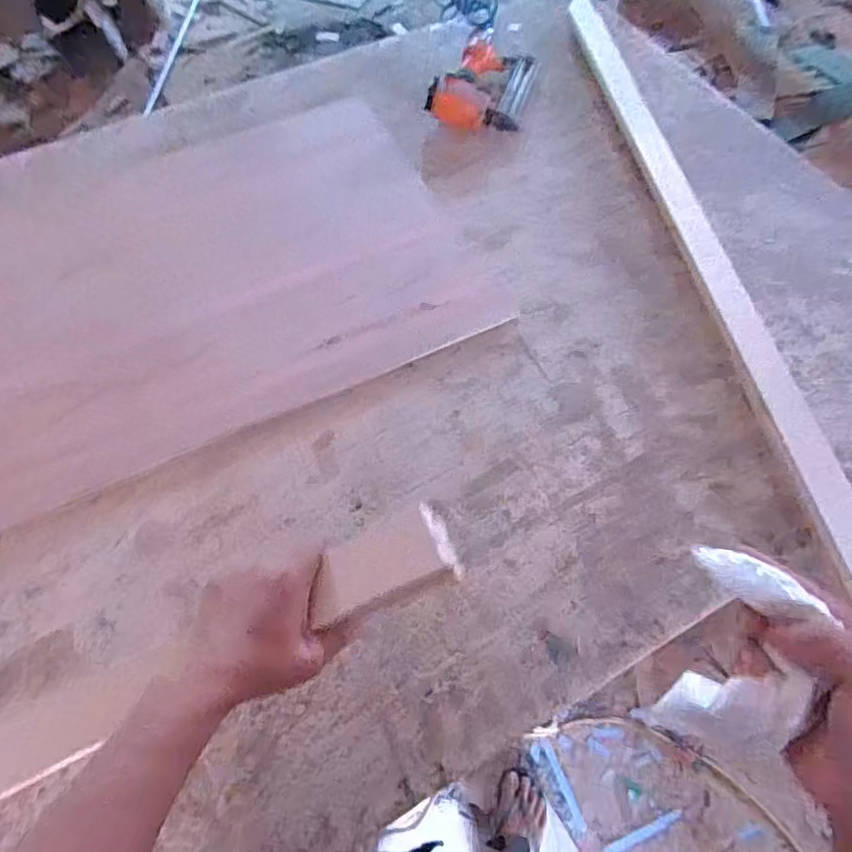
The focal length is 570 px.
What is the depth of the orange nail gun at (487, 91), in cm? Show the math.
Edge pixels: (430, 82), (522, 108)
Actual size: about 18.0 cm
Apparent size = sqrt((522 - 430)^2 + (108 - 82)^2) = 96 px
Depth = focal length * actual size / apparent size = 570 * 18.0 / 96 = 106.9 cm
